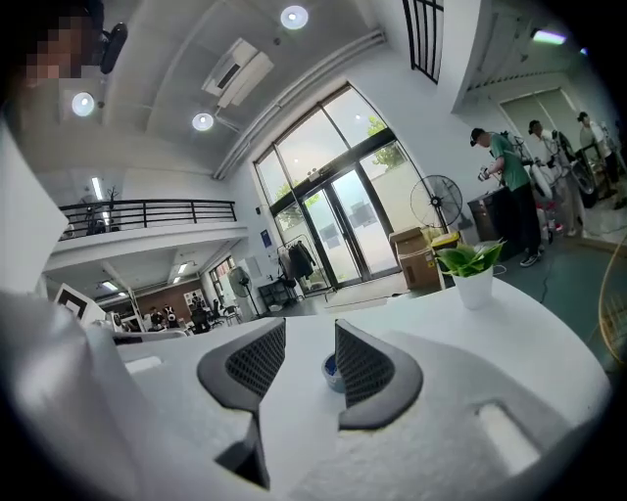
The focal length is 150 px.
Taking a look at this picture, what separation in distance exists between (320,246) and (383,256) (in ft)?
4.721

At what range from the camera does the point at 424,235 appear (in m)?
2.026

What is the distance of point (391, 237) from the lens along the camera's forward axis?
2260mm

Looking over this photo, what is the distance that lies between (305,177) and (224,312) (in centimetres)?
544.9

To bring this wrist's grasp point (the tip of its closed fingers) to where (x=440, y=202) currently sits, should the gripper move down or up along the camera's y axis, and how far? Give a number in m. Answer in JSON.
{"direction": "up", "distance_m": 0.733}

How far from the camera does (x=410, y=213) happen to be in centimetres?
240.6

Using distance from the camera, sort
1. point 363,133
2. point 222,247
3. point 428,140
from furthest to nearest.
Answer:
point 222,247
point 363,133
point 428,140

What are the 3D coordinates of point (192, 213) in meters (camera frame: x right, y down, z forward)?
(-3.228, -0.933, 3.403)

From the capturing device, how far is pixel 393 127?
205.3 centimetres

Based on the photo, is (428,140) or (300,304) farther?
(300,304)

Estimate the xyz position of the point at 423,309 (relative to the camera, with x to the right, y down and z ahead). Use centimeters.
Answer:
(32.2, 17.6, 34.0)

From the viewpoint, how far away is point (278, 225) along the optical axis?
4098 millimetres

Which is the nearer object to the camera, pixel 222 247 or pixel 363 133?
pixel 363 133

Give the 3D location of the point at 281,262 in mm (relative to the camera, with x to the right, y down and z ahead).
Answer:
(-683, 367, 3533)

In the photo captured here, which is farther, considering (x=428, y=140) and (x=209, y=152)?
(x=209, y=152)

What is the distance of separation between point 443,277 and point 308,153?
3733mm

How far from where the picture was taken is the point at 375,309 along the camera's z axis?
1.537 feet

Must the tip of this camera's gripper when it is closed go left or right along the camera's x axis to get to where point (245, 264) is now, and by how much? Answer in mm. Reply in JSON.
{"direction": "left", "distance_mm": 1891}

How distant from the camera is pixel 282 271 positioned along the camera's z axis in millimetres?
3667

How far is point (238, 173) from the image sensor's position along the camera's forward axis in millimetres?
4257

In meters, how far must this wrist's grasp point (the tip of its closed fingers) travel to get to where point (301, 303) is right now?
3.689

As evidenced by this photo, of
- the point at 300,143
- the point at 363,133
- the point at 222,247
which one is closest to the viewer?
the point at 363,133

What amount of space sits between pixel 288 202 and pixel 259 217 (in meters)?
0.971

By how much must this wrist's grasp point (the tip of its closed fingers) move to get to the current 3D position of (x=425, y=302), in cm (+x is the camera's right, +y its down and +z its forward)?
(35.5, 11.3, 25.6)

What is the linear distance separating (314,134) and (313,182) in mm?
1262

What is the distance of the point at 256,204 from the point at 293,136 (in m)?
2.139

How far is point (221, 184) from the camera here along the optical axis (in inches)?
175.04
